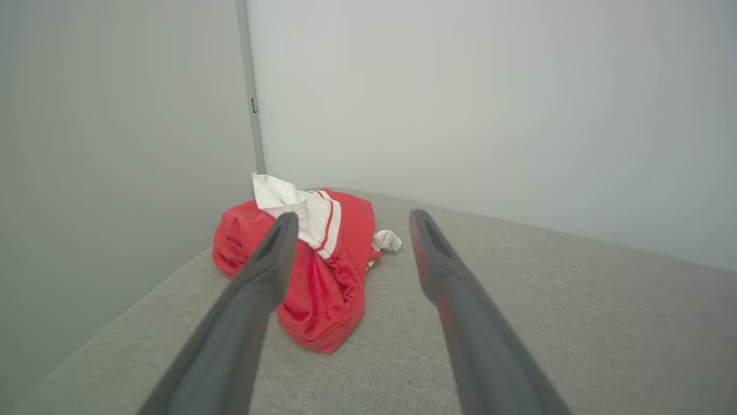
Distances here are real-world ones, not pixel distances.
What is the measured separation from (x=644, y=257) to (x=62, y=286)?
2.888 ft

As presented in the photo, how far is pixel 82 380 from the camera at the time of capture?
211mm

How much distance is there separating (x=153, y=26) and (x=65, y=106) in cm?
20.7

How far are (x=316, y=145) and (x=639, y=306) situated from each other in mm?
663

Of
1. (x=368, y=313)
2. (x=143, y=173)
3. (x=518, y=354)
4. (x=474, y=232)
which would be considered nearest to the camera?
(x=518, y=354)

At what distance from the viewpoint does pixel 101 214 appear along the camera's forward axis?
0.460m

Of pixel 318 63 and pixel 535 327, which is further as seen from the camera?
pixel 318 63

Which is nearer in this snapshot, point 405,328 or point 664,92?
point 405,328

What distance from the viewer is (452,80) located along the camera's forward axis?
56.2 centimetres

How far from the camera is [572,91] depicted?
1.643ft

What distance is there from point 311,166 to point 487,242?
0.509m

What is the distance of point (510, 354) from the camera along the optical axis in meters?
0.055

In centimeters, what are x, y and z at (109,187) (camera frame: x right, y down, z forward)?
(-43.9, -1.9, 46.3)

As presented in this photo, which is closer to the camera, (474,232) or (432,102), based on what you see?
(474,232)

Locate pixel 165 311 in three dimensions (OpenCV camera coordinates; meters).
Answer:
(-0.200, 0.112, 0.272)

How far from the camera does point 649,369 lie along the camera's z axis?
0.218m

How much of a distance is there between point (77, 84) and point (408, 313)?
1.846ft

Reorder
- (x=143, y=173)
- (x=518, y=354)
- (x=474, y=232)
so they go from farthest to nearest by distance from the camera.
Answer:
(x=143, y=173) → (x=474, y=232) → (x=518, y=354)

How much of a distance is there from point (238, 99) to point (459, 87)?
1.694 ft

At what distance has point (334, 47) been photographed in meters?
0.617

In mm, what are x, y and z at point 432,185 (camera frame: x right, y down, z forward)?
(154, -30, 661)

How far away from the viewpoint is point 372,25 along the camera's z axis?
575 mm

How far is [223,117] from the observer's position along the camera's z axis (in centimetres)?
65.3
